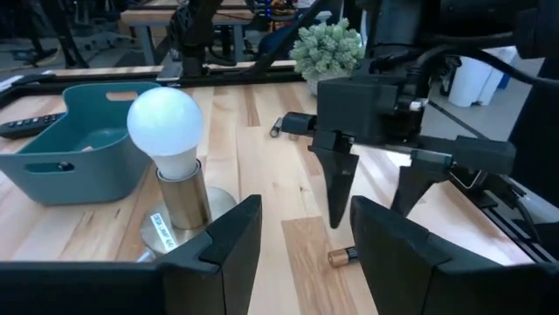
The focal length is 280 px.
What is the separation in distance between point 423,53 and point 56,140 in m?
0.452

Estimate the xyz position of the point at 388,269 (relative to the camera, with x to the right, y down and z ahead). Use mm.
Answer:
(29, 30, 76)

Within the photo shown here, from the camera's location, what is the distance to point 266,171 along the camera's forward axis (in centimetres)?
38.4

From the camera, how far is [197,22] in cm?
54.9

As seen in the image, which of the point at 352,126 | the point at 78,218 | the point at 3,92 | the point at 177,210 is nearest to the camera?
the point at 352,126

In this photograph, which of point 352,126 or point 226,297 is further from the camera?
point 352,126

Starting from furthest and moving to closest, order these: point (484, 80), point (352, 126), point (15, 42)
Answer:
1. point (15, 42)
2. point (484, 80)
3. point (352, 126)

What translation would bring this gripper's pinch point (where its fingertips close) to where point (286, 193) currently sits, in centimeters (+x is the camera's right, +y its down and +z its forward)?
(-0.5, 2.2, 23.9)

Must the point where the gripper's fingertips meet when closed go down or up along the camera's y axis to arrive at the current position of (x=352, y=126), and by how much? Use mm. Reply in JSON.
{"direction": "up", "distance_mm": 41}

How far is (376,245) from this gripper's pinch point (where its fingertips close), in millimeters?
32

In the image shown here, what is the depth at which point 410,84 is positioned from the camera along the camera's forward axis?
0.201m

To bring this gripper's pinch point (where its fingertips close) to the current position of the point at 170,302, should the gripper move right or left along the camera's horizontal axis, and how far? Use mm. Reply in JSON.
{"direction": "left", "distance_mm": 25}

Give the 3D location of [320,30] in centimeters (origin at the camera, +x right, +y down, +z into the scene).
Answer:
(7.3, -24.7, 53.5)

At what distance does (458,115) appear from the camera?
2.420m

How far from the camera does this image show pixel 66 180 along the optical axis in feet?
0.970

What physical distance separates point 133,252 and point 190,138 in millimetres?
140

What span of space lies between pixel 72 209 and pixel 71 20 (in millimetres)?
4164

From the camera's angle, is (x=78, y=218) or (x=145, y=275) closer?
(x=145, y=275)

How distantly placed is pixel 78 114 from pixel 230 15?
156.9cm

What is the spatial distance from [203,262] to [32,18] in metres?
4.665

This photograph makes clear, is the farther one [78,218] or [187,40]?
[187,40]

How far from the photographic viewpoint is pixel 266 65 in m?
0.655

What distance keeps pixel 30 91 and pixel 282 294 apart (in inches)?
27.58

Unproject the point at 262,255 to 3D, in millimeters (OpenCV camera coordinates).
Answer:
(-19, 92, 274)

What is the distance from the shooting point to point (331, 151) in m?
0.239

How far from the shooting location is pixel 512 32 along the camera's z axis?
0.556 feet

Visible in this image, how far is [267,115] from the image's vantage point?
52.6cm
